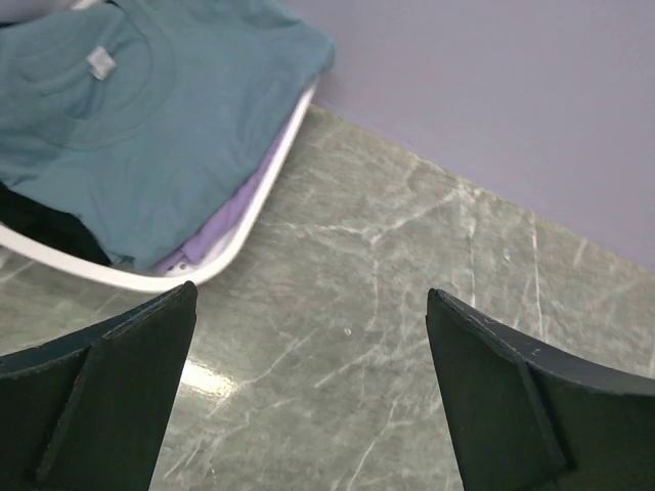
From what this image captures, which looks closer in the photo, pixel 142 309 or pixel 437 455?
pixel 142 309

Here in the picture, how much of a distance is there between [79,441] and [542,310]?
0.543 m

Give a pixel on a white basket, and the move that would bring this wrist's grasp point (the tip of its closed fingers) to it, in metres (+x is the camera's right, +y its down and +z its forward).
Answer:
[261,195], offset (-0.052, -0.065, 0.213)

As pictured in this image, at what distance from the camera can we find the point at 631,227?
54.5 cm

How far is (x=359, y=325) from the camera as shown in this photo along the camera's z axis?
1.417 feet

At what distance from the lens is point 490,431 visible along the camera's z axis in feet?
0.300

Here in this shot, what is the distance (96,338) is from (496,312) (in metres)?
0.480

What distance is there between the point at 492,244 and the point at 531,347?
1.552 ft

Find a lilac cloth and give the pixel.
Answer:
(221, 231)

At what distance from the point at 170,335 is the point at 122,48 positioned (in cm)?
39.6

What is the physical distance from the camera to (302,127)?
1.694 ft

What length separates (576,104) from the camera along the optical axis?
16.98 inches

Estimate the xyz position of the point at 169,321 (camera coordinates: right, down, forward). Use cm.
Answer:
(-4.9, 2.3, 12.4)

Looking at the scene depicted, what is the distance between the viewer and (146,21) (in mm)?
425

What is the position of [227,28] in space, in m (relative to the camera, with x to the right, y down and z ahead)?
(-0.110, -0.246, 0.443)

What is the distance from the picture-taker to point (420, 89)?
0.477 meters

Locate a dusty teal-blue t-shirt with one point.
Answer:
[133,113]

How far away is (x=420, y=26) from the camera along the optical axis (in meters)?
0.418

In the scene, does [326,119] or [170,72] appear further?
[326,119]

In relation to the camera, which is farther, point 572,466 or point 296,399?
point 296,399
